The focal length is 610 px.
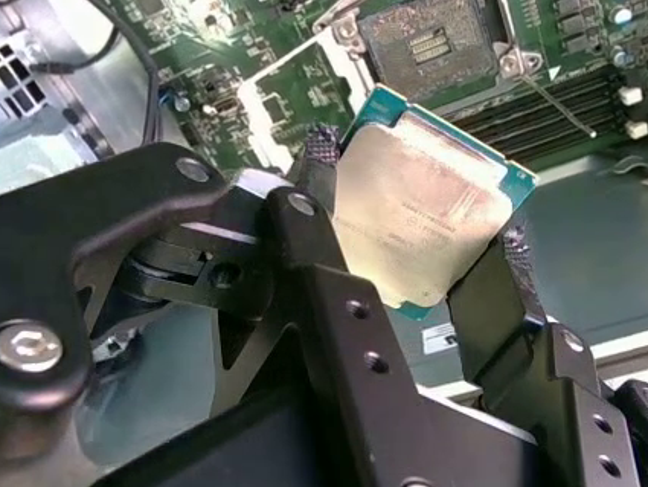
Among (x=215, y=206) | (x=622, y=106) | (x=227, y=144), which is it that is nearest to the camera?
(x=215, y=206)

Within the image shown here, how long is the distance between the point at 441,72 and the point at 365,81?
0.040 meters

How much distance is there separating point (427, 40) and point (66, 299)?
0.883 feet

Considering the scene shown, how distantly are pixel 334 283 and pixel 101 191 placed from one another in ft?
0.119

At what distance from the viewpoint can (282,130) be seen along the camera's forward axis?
34.0 cm

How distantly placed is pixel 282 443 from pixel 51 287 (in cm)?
3.2

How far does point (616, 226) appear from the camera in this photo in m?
0.281

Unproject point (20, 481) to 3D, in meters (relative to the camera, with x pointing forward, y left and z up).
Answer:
(0.062, 0.031, -0.024)

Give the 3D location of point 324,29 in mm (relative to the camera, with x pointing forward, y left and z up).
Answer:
(305, 0, 107)

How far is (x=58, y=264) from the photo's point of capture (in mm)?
75

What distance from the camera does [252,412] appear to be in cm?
7.1

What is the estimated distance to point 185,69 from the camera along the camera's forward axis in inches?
12.80

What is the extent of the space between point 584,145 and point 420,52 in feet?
0.349

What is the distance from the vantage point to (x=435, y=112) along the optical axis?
12.74 inches

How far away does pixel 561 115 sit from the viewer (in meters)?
0.318

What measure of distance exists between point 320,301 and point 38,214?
0.039 m

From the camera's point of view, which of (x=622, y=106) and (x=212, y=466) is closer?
(x=212, y=466)

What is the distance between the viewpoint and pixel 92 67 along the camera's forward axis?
1.126 ft

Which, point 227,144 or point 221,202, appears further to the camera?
point 227,144

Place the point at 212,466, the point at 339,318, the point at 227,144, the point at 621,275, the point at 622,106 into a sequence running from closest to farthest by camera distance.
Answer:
the point at 212,466 → the point at 339,318 → the point at 621,275 → the point at 622,106 → the point at 227,144

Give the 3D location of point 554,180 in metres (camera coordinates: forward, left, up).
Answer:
(0.336, -0.130, 0.035)

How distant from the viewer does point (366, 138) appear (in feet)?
0.442

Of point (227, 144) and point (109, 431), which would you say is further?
point (227, 144)
